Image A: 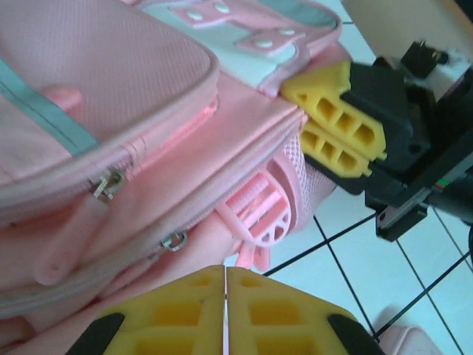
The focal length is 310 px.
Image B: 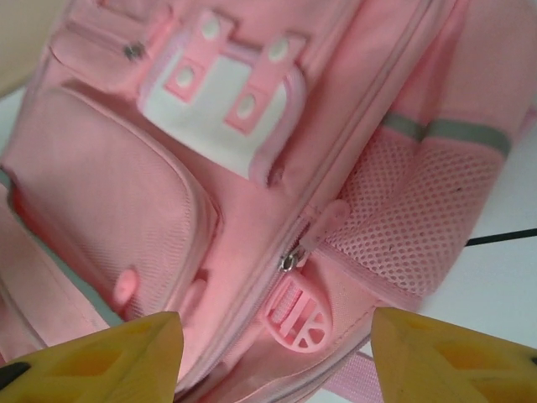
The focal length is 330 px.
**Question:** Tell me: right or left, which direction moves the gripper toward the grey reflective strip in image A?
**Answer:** left

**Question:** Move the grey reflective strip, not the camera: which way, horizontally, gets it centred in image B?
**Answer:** left

